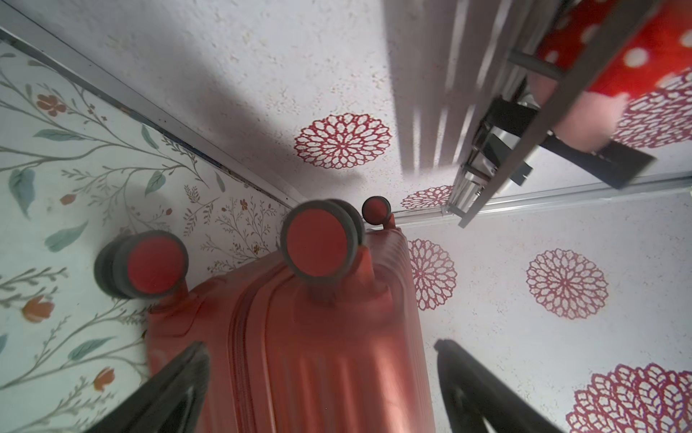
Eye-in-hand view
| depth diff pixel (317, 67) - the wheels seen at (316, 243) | 0.107 meters |
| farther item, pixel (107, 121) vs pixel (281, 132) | pixel (281, 132) |
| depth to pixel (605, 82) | 0.125 meters |
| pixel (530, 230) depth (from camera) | 0.686 meters |
